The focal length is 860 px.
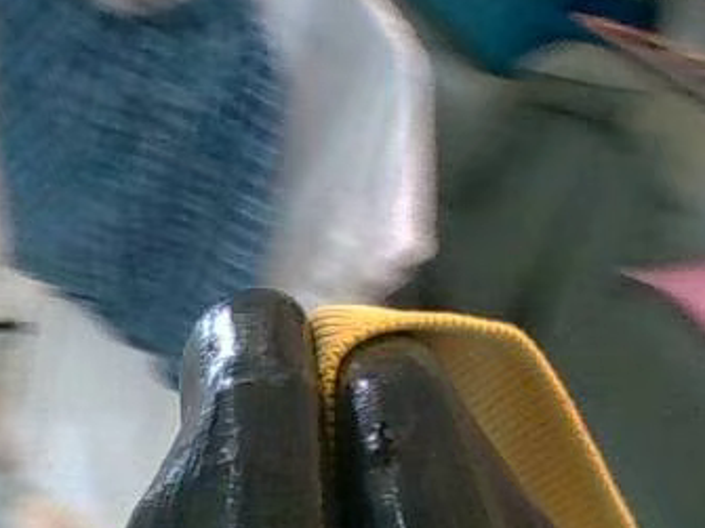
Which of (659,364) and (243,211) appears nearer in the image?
(243,211)

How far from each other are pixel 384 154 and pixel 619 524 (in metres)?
0.534

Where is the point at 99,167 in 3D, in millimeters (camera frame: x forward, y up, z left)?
(692, 80, 209)

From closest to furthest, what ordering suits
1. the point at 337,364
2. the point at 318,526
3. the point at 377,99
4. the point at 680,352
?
the point at 318,526
the point at 337,364
the point at 377,99
the point at 680,352

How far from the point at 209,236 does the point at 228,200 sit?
0.038 m

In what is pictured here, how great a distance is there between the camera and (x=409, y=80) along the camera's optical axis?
2.063 ft

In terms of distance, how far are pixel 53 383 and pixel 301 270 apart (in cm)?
44.1

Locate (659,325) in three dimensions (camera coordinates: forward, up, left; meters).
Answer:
(0.991, -0.068, -0.339)

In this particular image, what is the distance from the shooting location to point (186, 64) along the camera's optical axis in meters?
0.627

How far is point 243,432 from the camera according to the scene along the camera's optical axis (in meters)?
0.069

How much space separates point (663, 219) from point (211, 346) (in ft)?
3.369

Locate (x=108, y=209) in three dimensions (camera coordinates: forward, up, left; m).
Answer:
(0.696, 0.046, 0.204)

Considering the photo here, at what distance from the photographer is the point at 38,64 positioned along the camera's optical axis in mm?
706

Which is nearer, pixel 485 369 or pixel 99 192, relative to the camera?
pixel 485 369

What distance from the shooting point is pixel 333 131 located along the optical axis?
2.107ft

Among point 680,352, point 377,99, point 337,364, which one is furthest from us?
point 680,352

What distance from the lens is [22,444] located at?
3.453 ft

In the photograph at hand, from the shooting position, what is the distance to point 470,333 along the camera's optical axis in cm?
10.3

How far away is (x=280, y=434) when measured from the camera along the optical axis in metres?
0.069

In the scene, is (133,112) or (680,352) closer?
(133,112)

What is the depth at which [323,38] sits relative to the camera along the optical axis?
0.632 meters

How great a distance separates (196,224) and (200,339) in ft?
1.938

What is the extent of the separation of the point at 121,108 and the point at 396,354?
626 mm
